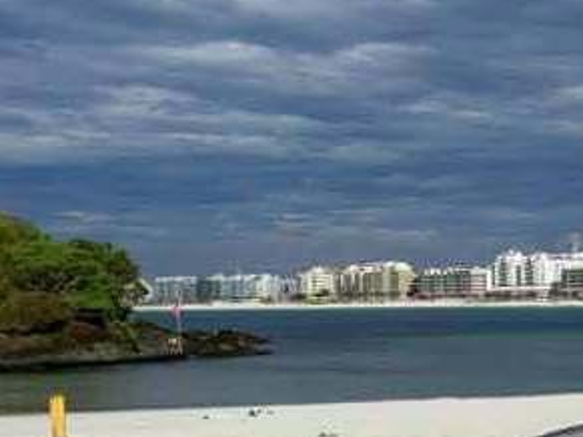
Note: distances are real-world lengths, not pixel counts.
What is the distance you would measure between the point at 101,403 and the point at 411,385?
15.4m

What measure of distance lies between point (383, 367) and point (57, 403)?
177 feet

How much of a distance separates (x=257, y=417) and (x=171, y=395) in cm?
2232

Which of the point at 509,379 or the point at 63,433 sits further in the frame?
the point at 509,379

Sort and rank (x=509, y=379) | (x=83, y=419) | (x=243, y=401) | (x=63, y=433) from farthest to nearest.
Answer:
(x=509, y=379), (x=243, y=401), (x=83, y=419), (x=63, y=433)

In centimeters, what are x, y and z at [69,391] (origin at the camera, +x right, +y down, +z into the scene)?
(-1049, 820, 6326)

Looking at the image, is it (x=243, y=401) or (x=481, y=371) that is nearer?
(x=243, y=401)

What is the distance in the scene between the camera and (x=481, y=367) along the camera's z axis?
3056 inches

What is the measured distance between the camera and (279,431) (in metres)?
31.7

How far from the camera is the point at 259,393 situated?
191 ft

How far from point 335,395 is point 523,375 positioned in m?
17.1

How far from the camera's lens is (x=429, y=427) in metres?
31.6

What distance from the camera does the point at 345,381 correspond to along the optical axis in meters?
65.6

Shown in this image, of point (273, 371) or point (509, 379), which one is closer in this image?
point (509, 379)

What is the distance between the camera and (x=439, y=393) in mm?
56629

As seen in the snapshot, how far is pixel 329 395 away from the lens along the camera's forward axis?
182 ft

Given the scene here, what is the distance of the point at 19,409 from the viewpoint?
51.1 metres

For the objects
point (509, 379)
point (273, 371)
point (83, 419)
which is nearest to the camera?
point (83, 419)

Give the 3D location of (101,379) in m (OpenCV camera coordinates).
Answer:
(-10.40, 8.84, 73.12)

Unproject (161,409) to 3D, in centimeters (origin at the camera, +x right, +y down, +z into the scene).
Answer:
(-468, 691, 4803)

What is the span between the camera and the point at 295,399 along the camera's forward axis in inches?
2113

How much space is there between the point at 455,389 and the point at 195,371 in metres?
23.7

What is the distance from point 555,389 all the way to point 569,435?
3093 centimetres
